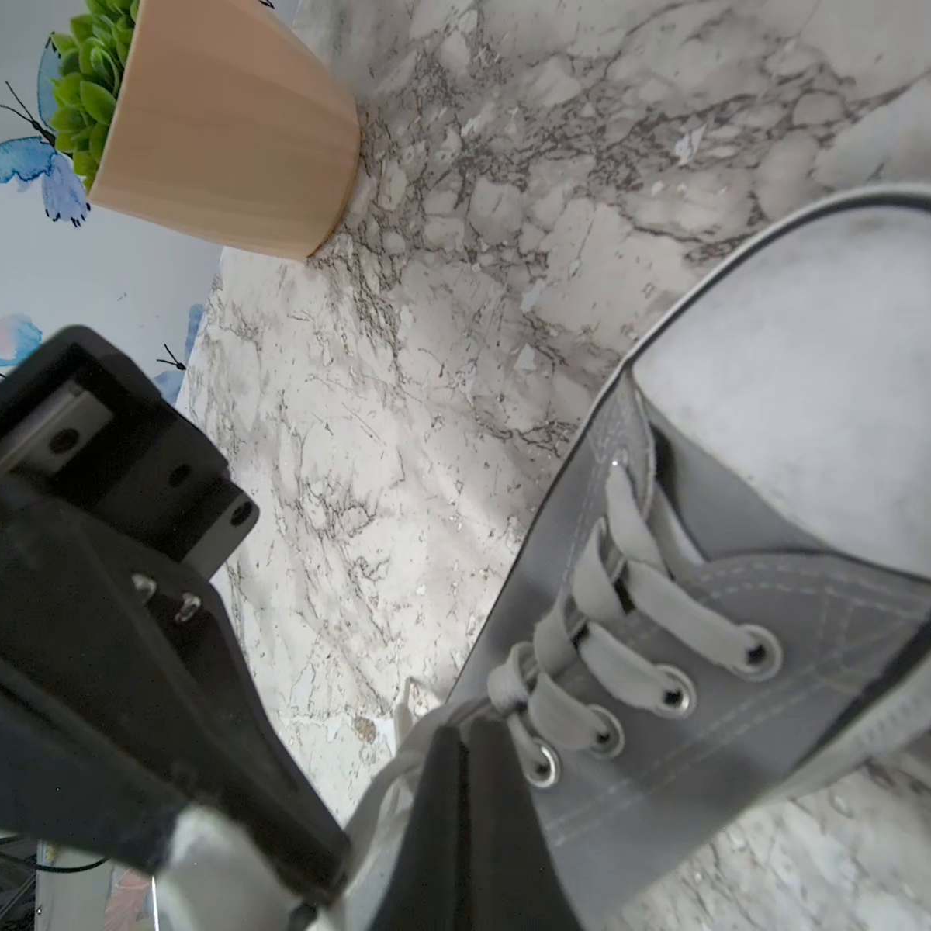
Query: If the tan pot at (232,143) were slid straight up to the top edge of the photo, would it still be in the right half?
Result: no
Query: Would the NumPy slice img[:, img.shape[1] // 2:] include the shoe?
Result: yes
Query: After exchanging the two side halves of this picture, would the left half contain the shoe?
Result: yes
